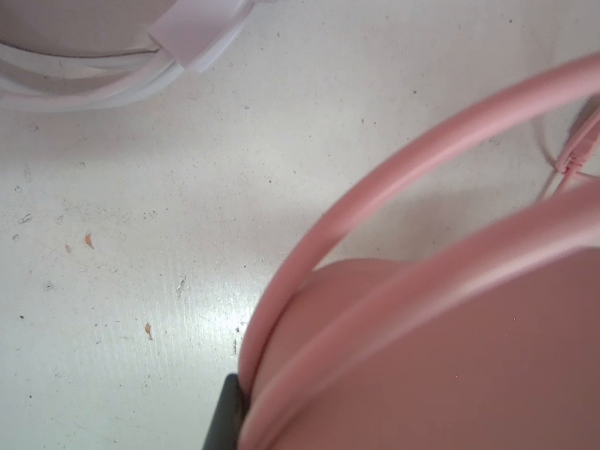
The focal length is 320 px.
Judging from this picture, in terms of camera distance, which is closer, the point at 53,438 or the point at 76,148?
the point at 76,148

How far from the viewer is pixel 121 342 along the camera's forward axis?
187 mm

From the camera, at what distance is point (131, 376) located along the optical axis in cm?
19.4

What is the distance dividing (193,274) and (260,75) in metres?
0.117

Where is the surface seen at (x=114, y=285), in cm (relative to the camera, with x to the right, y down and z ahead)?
(-11.3, 3.5, 17.8)

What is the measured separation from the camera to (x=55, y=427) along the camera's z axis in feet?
0.613

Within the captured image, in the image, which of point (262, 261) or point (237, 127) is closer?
point (237, 127)

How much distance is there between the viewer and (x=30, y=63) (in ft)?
0.464

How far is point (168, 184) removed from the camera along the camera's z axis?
175mm

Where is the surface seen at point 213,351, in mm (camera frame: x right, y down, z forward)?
(-58, 78, 206)

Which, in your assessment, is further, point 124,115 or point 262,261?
point 262,261

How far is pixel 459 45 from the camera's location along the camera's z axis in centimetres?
20.9

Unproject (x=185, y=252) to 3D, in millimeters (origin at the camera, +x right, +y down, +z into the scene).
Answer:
(-71, 16, 187)

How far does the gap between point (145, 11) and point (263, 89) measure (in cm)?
7.2

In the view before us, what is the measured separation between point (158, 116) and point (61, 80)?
52mm

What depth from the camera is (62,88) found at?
149 mm

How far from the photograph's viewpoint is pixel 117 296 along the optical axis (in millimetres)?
180

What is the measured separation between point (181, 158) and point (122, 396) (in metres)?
0.150

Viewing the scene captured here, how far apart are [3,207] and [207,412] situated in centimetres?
17.4

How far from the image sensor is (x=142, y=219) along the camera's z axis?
6.89 inches

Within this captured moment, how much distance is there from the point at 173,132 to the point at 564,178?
26.3 cm
